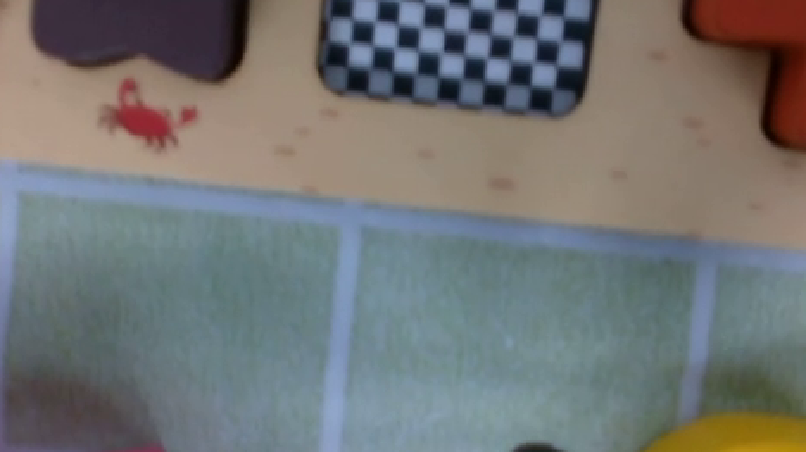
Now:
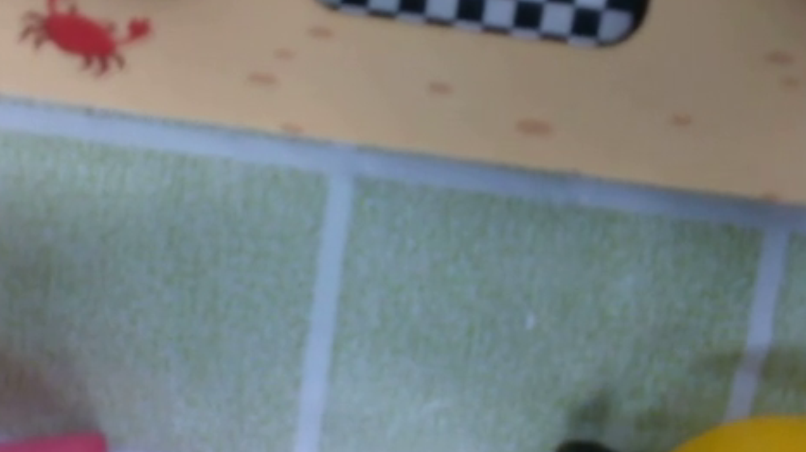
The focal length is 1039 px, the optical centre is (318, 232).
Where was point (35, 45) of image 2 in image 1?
[108, 130]
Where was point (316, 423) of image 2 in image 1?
[338, 434]
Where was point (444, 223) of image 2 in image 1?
[437, 264]
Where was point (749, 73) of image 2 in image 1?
[670, 135]
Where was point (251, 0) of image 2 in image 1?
[275, 91]
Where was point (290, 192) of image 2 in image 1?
[311, 242]
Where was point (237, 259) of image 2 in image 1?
[269, 298]
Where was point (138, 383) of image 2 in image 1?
[191, 404]
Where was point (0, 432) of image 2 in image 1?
[78, 447]
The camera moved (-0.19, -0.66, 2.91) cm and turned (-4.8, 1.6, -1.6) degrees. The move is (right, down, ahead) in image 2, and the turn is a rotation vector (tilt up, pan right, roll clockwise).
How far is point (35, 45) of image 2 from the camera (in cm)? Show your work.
Match in image 1: (108, 130)
Lens distortion: small
With the camera's turn undone = (108, 130) rotated by (4.8, -1.6, 1.6) degrees = (79, 34)
Parallax in x = 79 - 35 = 44 px
Pixels from centre = 79 - 318 = -239 px
Depth = (focal length * move right - pixels from centre * move ahead) / parallax = (1039 * (-0.19) - (-239) * 2.91) / 44 = (-197.41 - (-695.49)) / 44 = 498.08 / 44 = 11.3 cm
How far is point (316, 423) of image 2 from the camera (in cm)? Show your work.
Match in image 1: (338, 434)
Lens distortion: small
With the camera's turn undone = (338, 434) rotated by (4.8, -1.6, 1.6) degrees = (305, 345)
Parallax in y = 345 - 423 = -78 px
Pixels from centre = 345 - 232 = 113 px
Depth = (focal length * move down - pixels from centre * move ahead) / parallax = (1039 * (-0.66) - 113 * 2.91) / (-78) = (-685.74 - 328.83) / (-78) = -1014.57 / (-78) = 13.0 cm
